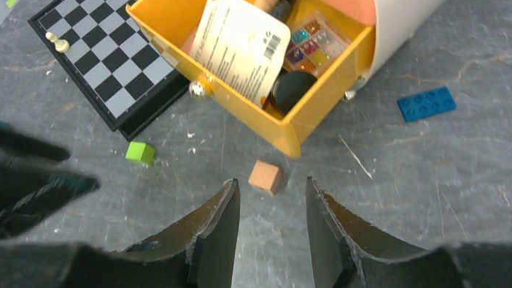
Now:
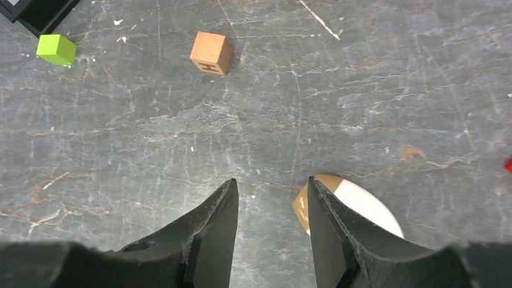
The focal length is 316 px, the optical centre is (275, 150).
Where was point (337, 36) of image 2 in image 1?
[370, 175]
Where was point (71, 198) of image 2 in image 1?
hidden
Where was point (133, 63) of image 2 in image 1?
[199, 172]
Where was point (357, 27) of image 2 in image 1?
[388, 169]
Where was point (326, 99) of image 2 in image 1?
hidden
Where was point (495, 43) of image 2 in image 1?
[506, 201]
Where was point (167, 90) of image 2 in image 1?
hidden
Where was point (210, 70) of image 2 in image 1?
[262, 190]
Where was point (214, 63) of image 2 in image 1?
[267, 189]
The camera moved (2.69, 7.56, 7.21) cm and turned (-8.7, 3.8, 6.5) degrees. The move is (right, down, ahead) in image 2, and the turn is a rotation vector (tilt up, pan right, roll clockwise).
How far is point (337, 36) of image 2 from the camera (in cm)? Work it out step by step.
Same point in image 1: (370, 175)
Lens distortion: small
With the camera's turn undone = (370, 175) rotated by (8.7, -3.8, -6.5) degrees = (347, 117)
Shift in y = 117 - 36 = 81 px
Pixels from centre = 117 - 150 = -33 px
Depth = (focal length × move down - pixels from centre × move ahead) / shift = (316 × 7.56 - (-33) × 7.21) / 81 = (2388.96 - (-237.93)) / 81 = 2626.89 / 81 = 32.4 cm
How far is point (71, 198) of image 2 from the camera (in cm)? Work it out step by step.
Same point in image 1: hidden, so can't triangulate
Estimated depth ≈ 33.0 cm
